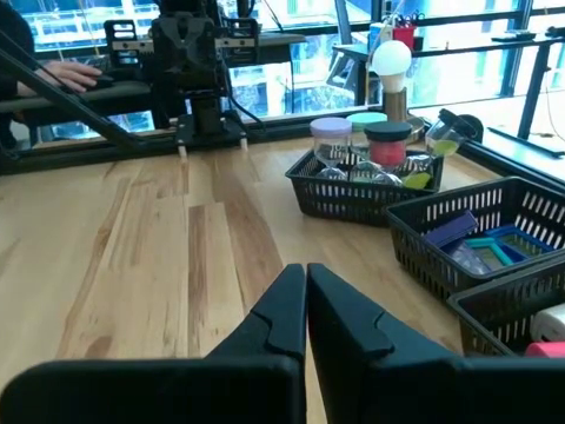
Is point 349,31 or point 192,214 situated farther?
point 349,31

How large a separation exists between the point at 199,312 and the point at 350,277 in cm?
13.2

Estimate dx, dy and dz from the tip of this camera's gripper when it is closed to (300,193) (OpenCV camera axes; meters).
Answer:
(0.011, -0.038, 0.314)

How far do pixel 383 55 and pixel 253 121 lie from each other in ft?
0.859

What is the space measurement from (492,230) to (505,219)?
0.023 metres

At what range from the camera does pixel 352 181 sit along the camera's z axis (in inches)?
15.36

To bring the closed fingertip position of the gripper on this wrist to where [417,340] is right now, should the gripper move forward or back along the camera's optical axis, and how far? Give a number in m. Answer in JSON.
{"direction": "back", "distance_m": 0.046}

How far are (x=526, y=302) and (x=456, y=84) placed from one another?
13.232 ft

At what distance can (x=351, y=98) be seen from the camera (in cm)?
291.8

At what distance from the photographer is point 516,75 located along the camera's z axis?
3884mm

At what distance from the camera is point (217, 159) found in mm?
625

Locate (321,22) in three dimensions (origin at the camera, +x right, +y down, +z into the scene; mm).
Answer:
(355, -1713, 3434)

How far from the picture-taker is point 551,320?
235mm

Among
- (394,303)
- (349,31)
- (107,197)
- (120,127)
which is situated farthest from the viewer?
(349,31)

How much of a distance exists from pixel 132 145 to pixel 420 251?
52.8cm

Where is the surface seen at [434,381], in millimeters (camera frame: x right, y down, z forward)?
(16, 18, 40)

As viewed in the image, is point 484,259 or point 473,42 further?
point 473,42

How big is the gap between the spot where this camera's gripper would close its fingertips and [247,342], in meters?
0.049

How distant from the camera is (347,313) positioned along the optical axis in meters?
0.074

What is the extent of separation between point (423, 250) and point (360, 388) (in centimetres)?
25.8

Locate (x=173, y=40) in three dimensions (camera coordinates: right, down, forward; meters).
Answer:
(-0.124, -0.195, 0.427)

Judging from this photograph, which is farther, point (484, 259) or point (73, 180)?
point (73, 180)

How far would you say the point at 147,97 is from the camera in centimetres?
94.2

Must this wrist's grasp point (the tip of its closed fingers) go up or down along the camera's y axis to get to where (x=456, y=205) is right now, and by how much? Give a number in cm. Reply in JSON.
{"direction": "up", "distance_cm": 2.4}

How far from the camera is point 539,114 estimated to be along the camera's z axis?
3.393 meters

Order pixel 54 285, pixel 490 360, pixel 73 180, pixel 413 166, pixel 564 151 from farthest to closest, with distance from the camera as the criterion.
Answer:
pixel 564 151 → pixel 73 180 → pixel 413 166 → pixel 54 285 → pixel 490 360

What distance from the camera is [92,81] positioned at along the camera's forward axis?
3.002ft
